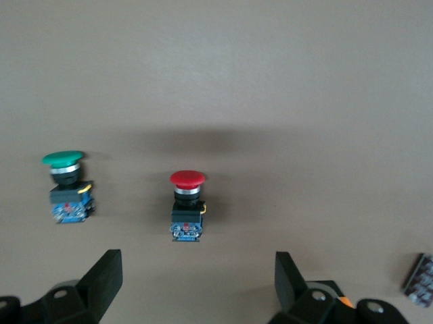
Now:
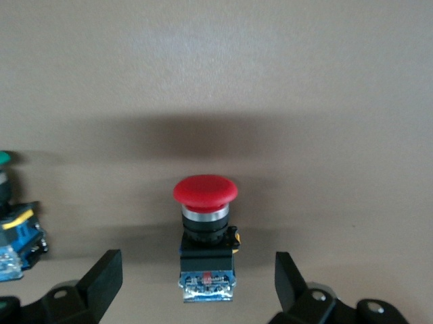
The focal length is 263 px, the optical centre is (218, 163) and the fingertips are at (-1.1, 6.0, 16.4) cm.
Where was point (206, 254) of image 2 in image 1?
[186, 213]
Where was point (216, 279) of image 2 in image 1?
[191, 227]
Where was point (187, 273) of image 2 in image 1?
[175, 223]
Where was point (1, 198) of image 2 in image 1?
[75, 177]
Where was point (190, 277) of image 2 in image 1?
[176, 226]
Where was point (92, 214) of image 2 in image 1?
[122, 190]
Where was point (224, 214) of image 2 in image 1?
[197, 191]
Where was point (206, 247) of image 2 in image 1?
[186, 209]
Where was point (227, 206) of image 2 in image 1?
[199, 186]
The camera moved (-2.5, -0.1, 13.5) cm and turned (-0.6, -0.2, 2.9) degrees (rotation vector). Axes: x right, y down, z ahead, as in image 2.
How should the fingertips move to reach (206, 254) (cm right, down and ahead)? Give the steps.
Same point in image 1: (186, 213)
Lens distortion: small
With the camera's turn undone = (186, 213) rotated by (0.6, 0.2, -2.9) degrees = (189, 212)
Shift in y = 212 - 254 = -42 px
Pixels from centre = 212 - 163 = 49 px
Depth = (focal length * move down - pixels from centre * move ahead) / shift = (263 * (-0.1) - 49 * 13.5) / (-42) = (-26.3 - 661.5) / (-42) = -687.8 / (-42) = 16.4 cm
Right of the camera = (x - centre x) * depth / focal length = (206 - 218) * 16.4 / 263 = -0.7 cm
Down from the camera = (y - centre y) * depth / focal length = (254 - 163) * 16.4 / 263 = 5.7 cm
Offset = (right, down, depth) - fingertips = (-0.7, 5.7, 16.4) - (-1.1, 6.0, 16.4) = (0.4, -0.3, 0.0) cm
Between the fingers? yes
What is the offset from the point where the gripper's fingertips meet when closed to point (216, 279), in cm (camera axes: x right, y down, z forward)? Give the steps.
Same point in image 1: (191, 227)
Lens distortion: small
With the camera's turn undone = (191, 227) rotated by (0.6, 0.2, -2.9) degrees = (195, 225)
Shift in y = 225 - 279 = -54 px
Pixels from centre = 225 - 163 = 62 px
Depth = (focal length * move down - pixels from centre * move ahead) / shift = (263 * (-0.1) - 62 * 13.5) / (-54) = (-26.3 - 837) / (-54) = -863.3 / (-54) = 16.0 cm
Right of the camera = (x - centre x) * depth / focal length = (216 - 218) * 16.0 / 263 = -0.1 cm
Down from the camera = (y - centre y) * depth / focal length = (279 - 163) * 16.0 / 263 = 7.1 cm
Offset = (right, down, depth) - fingertips = (-0.1, 7.1, 16.0) - (-1.1, 6.0, 16.4) = (1.0, 1.1, -0.4) cm
Between the fingers? maybe
